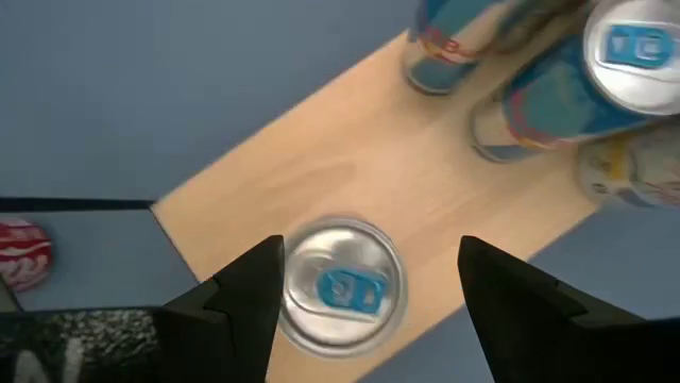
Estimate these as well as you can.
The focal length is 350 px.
[request] Compute the displacement from the fingertips to the blue-tab can at (x=596, y=88) in the end-effector frame. [centimeters]
[reply] Right 8.9 centimetres, up 4.7 centimetres, forward 4.4 centimetres.
[request] what in-plane offset gets the end effector aligned with the red canned beverage at (x=27, y=256) in the wrist cam view
[centimeters]
[reply] Left 26.4 centimetres, down 8.8 centimetres.
[request] Compute the distance along the gripper's forward axis from the finger tips to the red canned beverage at (x=27, y=256). [centimeters]
[reply] 14.1 centimetres.
